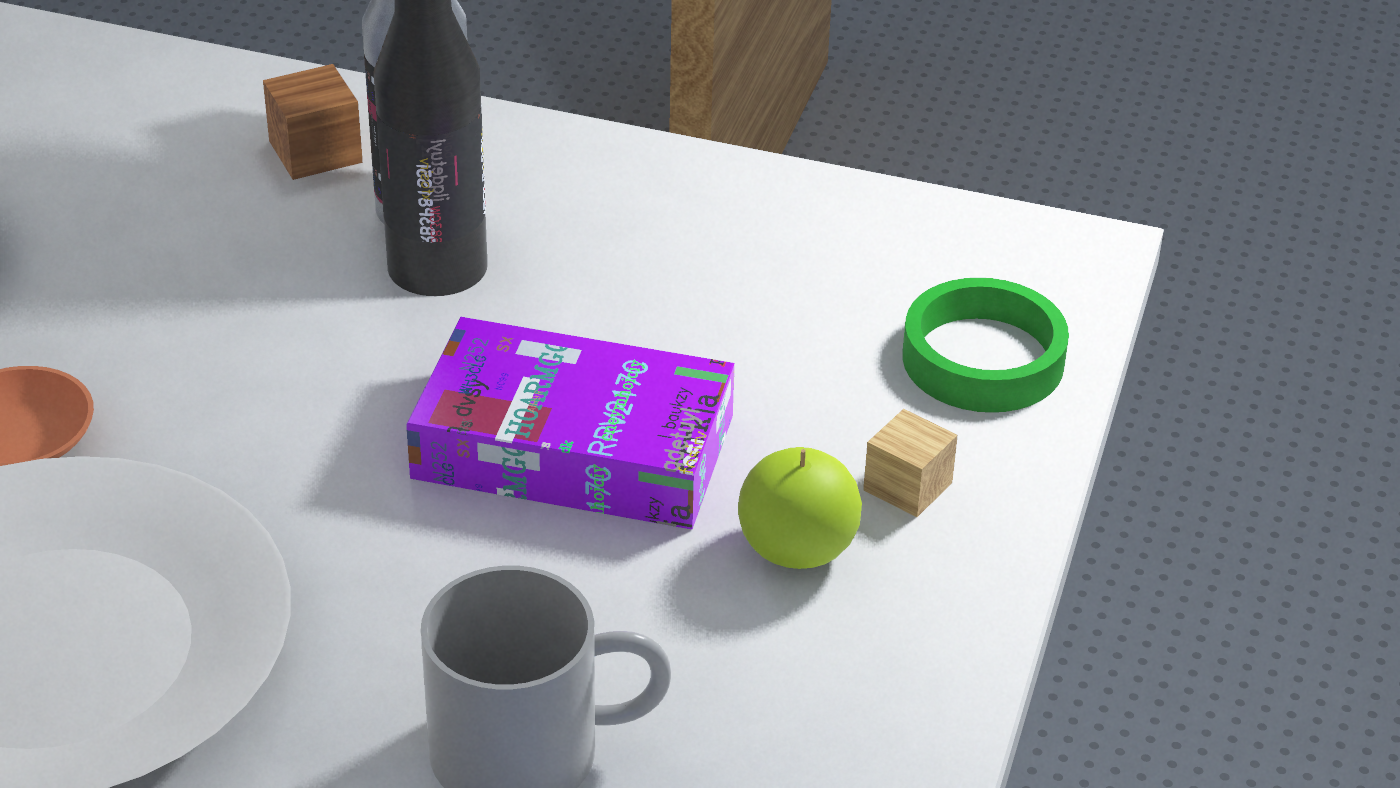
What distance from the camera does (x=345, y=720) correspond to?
1284 mm

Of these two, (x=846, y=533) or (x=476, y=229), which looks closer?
(x=846, y=533)

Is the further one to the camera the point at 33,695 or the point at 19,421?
the point at 19,421

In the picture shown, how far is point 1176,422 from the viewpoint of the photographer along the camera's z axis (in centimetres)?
287.4

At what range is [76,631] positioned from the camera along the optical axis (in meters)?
1.321

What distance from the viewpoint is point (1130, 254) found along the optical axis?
5.207 ft

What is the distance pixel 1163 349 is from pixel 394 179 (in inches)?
64.42

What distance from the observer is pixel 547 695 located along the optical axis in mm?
1196

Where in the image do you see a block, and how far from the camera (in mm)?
(910, 462), 1385 mm

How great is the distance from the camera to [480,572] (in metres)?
1.243

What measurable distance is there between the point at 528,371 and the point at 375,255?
0.190 metres

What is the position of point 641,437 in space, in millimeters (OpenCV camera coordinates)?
(-31, 23, 1388)

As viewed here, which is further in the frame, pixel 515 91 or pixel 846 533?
pixel 515 91

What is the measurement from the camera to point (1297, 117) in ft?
10.944

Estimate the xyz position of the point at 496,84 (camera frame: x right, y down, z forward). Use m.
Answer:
(-0.262, -0.398, 3.355)

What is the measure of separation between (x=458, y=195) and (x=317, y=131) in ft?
0.516

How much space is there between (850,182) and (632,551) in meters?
0.362

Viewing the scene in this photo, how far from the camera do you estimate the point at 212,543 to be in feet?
4.453
